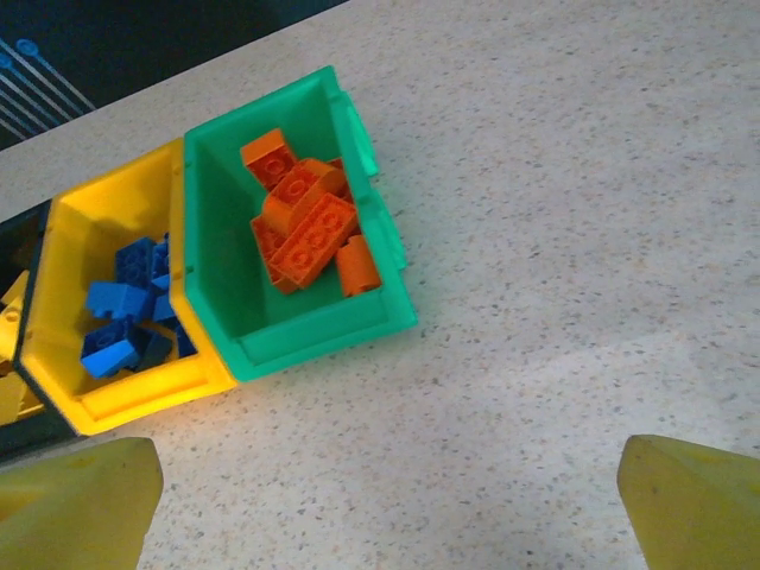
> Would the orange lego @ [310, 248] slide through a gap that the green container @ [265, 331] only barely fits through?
yes
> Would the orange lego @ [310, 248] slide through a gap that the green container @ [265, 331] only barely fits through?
yes
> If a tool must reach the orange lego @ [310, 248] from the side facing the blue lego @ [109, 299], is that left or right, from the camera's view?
left
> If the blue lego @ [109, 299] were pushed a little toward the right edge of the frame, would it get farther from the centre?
no
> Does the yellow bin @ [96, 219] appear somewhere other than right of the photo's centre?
yes
